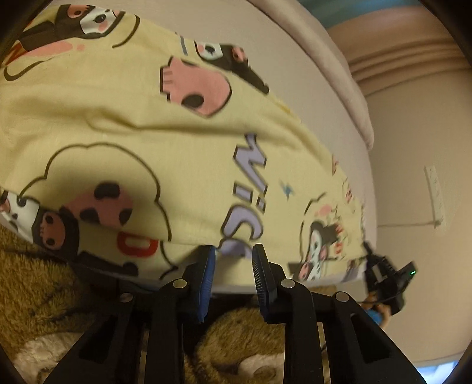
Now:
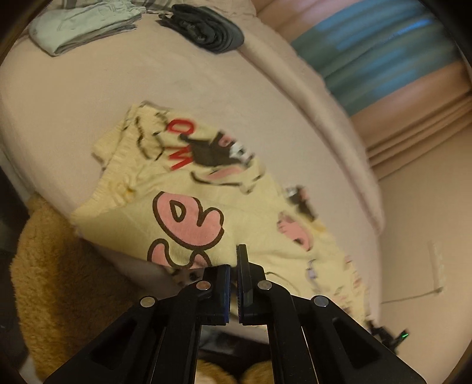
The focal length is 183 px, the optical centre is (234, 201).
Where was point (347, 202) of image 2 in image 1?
[328, 100]
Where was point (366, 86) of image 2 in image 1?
[344, 0]
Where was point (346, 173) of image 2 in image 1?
[323, 74]
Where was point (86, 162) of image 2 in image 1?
out of view
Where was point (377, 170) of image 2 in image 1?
[362, 86]
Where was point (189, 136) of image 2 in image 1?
moved
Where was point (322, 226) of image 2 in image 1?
[287, 107]
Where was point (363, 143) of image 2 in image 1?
[345, 56]
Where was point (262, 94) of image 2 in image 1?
out of view
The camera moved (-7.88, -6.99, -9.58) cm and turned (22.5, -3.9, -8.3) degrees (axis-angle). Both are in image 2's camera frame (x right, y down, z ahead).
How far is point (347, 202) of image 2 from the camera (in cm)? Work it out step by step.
Match in image 1: (328, 100)
Lens distortion: too large to triangulate
Depth: about 55.4 cm
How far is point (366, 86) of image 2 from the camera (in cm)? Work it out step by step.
Match in image 1: (344, 0)
Lens distortion: too large to triangulate
Depth: about 89.8 cm
